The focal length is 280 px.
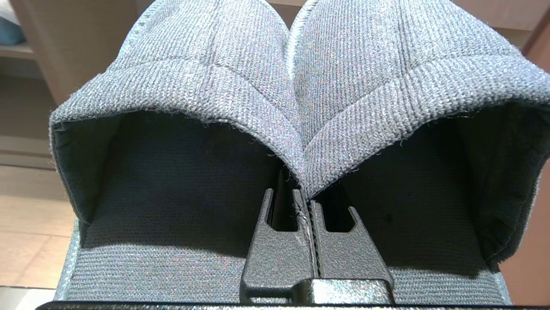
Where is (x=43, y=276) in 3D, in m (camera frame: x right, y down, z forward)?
(-0.602, 0.310, 0.708)

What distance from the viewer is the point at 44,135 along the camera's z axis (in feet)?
3.28

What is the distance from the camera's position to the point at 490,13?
599mm

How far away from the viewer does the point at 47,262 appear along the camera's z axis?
2.411ft

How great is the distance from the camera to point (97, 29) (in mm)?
898

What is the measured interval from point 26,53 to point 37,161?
1.340ft

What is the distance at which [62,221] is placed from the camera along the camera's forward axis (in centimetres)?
83.2

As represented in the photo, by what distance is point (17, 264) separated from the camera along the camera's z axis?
0.72 metres

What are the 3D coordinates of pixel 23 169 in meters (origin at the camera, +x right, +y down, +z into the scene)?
(-0.894, 0.050, 0.968)

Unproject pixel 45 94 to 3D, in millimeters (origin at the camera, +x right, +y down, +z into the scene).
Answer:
(-1005, -264, 1193)

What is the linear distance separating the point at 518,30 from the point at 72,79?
3.844 feet

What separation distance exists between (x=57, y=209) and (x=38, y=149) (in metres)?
0.25

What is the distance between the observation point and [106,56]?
959 millimetres

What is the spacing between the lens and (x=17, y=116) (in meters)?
1.07

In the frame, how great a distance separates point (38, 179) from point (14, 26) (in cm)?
49.1

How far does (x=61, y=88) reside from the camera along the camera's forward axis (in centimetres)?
77.6
